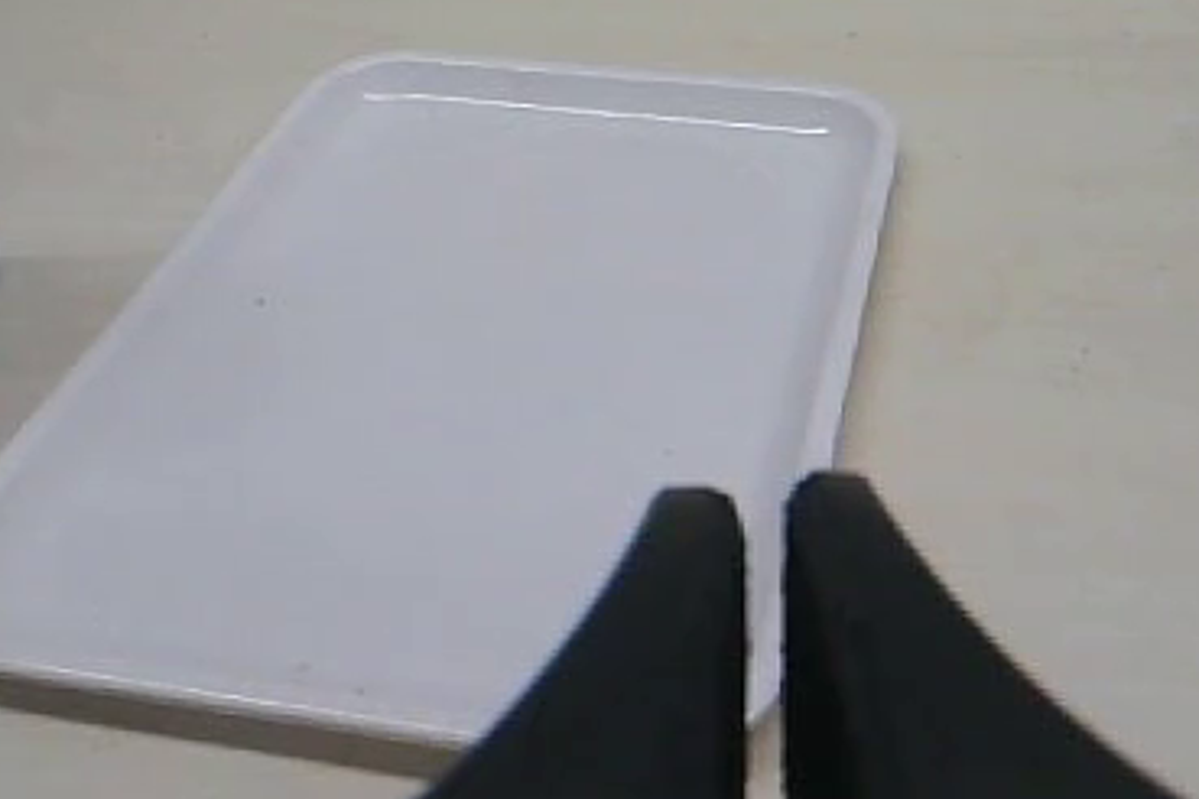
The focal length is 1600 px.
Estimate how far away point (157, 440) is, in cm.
40.5
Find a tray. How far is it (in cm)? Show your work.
Pixel: (489, 303)
Edges: (103, 334), (832, 449)
Apparent size = √((832 − 103)² + (449 − 334)²) = 738 px
Real size ≈ 19.9 cm
Depth = focal length × real size / apparent size = 1600 × 19.9 / 738 = 43.1 cm
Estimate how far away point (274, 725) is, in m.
0.333
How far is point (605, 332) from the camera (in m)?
0.436
